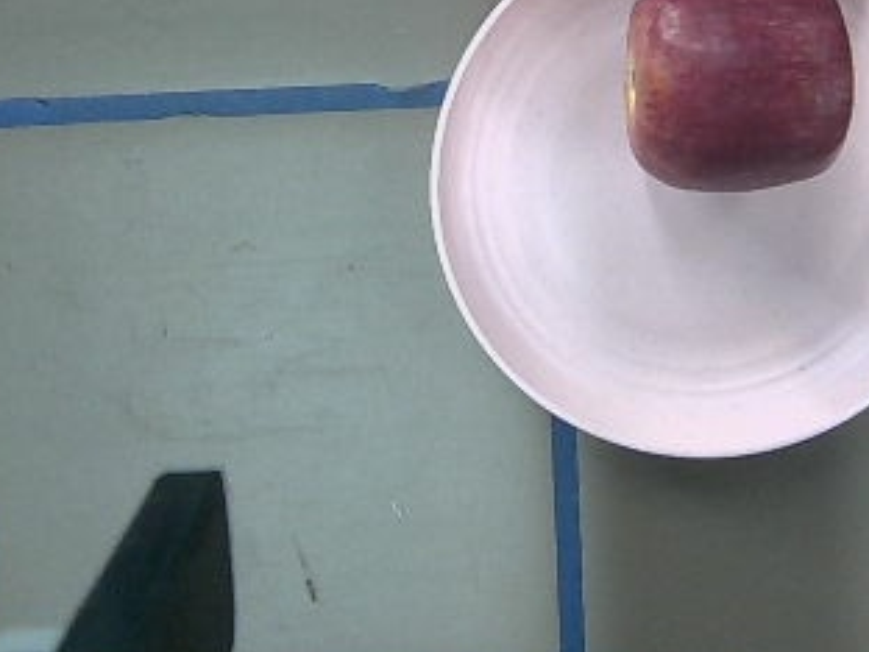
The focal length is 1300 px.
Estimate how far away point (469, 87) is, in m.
0.457
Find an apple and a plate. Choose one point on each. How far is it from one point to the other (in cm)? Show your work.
Apple: pixel (739, 59), depth ≈ 39.4 cm
Plate: pixel (683, 324), depth ≈ 48.6 cm
Difference across the image ≈ 9.0 cm
Depth difference = 48.6 - 39.4 = 9.2 cm
Distance = √(difference across the image² + depth difference²) = √(9.0² + 9.2²) = 12.9 cm
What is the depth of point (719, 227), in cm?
48.1
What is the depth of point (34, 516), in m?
0.506
